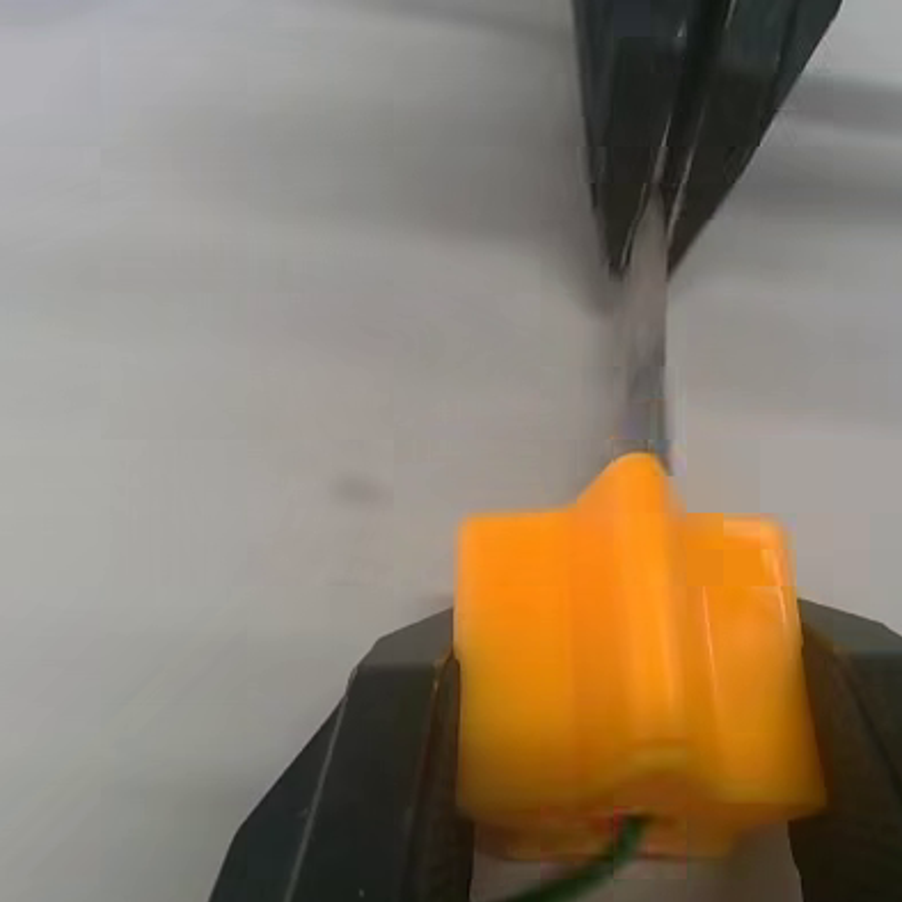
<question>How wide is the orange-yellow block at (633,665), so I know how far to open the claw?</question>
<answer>0.031 m</answer>
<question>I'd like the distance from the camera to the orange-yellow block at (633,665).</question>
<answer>0.074 m</answer>
